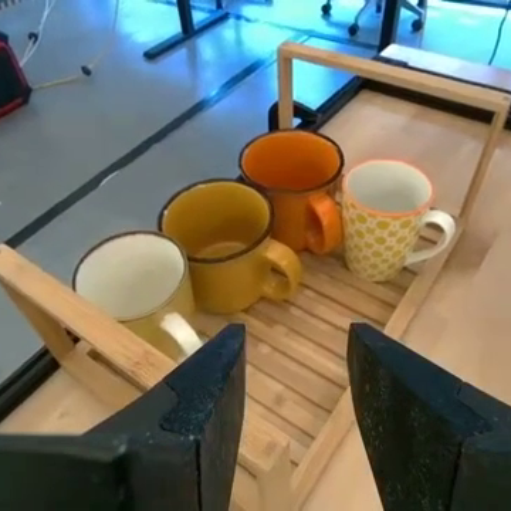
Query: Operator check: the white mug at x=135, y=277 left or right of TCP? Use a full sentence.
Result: Compared with the jaws, the white mug at x=135, y=277 is off to the left.
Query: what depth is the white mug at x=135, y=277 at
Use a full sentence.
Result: The distance between the lens and the white mug at x=135, y=277 is 37.5cm.
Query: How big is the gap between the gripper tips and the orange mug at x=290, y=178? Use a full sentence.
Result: The separation between the fingertips and the orange mug at x=290, y=178 measures 44.4cm.
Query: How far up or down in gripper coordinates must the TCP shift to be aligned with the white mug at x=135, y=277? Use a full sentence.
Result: The TCP, moving up or down in the end effector's frame to center on the white mug at x=135, y=277, needs to go 8.5cm down.
